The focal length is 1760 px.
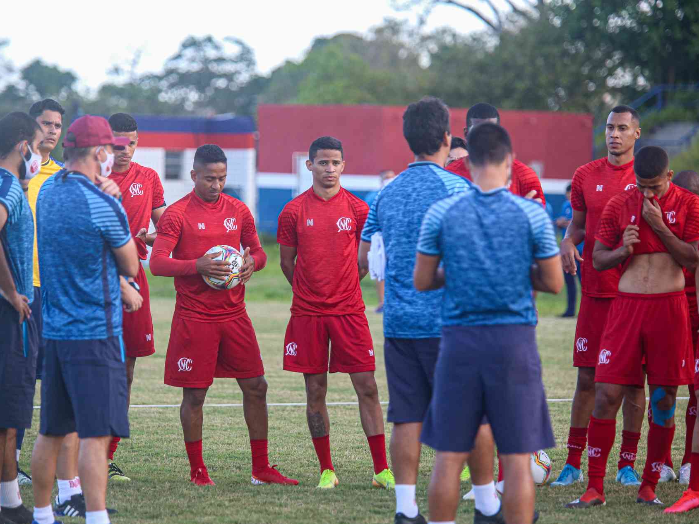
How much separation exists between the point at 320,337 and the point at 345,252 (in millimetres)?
681

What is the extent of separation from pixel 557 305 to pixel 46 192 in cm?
3086

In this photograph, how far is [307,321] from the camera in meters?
13.3

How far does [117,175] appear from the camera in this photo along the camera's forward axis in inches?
563

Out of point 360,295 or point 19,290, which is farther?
point 360,295

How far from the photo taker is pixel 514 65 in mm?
72792

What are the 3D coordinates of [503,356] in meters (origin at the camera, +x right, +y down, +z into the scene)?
(0.73, 0.45, 8.33)

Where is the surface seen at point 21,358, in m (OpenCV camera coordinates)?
(-1.96, 0.58, 10.48)

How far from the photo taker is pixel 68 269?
31.0 feet

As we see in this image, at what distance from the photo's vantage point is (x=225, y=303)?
43.4 ft

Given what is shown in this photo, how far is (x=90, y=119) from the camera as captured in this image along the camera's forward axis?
9695 millimetres

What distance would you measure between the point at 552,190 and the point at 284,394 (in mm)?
43324

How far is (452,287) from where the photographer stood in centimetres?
857

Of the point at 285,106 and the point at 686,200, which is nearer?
the point at 686,200

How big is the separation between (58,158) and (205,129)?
8892mm

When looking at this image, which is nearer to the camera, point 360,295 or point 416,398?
point 416,398

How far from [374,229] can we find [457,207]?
7.75 feet

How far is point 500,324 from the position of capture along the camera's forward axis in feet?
27.6

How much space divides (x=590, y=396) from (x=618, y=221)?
1706 mm

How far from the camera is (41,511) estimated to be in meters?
9.97

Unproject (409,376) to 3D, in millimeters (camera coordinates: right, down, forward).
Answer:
(354, 674, 10315)

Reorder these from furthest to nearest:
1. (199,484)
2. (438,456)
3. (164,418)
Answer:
(164,418)
(199,484)
(438,456)

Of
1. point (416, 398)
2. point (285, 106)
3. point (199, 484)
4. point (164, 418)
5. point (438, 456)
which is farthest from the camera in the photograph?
point (285, 106)
